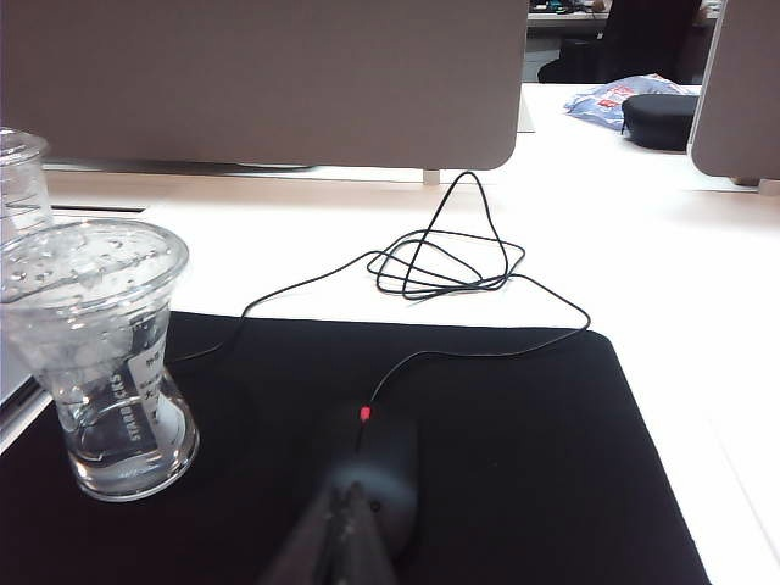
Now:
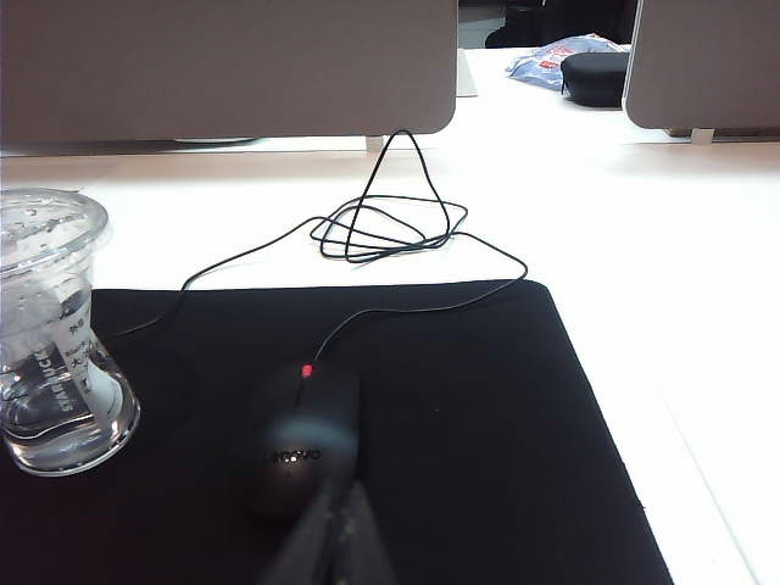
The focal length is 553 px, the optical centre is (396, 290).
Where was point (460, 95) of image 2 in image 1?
[518, 132]
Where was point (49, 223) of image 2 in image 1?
[135, 259]
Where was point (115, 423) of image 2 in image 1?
[176, 452]
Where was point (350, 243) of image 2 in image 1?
[408, 279]
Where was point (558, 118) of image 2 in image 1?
[618, 160]
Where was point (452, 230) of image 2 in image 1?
[510, 272]
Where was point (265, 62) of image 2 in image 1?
[331, 94]
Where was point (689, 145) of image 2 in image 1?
[756, 195]
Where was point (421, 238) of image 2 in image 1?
[477, 278]
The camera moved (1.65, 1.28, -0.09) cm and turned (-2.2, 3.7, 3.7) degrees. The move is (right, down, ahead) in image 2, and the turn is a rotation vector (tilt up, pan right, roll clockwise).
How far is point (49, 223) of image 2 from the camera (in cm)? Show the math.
In image 1: (135, 259)
Lens distortion: small
With the camera's turn undone = (135, 259) rotated by (2.2, -3.7, -3.7) degrees = (87, 255)
Parallax in x = 87 - 49 = 38 px
Pixels from centre = 87 - 396 = -309 px
Depth = (focal length * move right - pixels from centre * move ahead) / parallax = (553 * 1.65 - (-309) * (-0.09)) / 38 = (912.45 - 27.81) / 38 = 884.64 / 38 = 23.3 cm
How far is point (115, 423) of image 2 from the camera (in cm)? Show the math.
In image 1: (176, 452)
Lens distortion: small
With the camera's turn undone = (176, 452) rotated by (2.2, -3.7, -3.7) degrees = (147, 449)
Parallax in x = 147 - 115 = 32 px
Pixels from centre = 147 - 396 = -249 px
Depth = (focal length * move right - pixels from centre * move ahead) / parallax = (553 * 1.65 - (-249) * (-0.09)) / 32 = (912.45 - 22.41) / 32 = 890.04 / 32 = 27.8 cm
